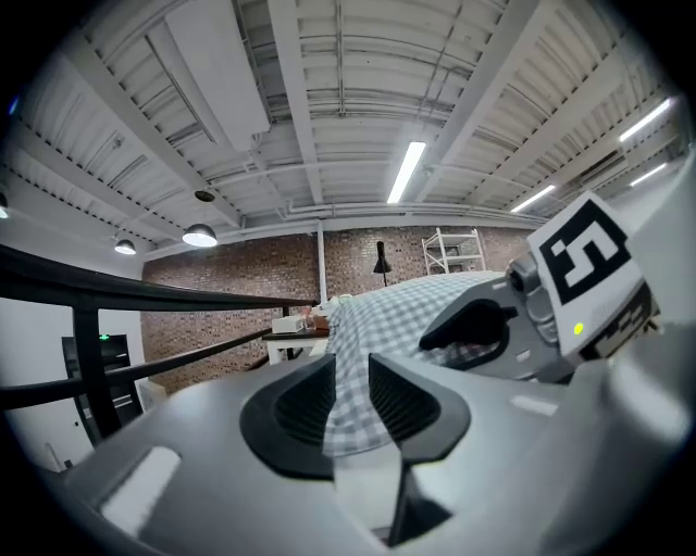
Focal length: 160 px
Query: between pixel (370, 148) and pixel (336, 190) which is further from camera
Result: pixel (336, 190)
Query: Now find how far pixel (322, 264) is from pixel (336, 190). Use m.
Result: 1.4 metres
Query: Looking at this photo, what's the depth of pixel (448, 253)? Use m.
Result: 3.3 metres
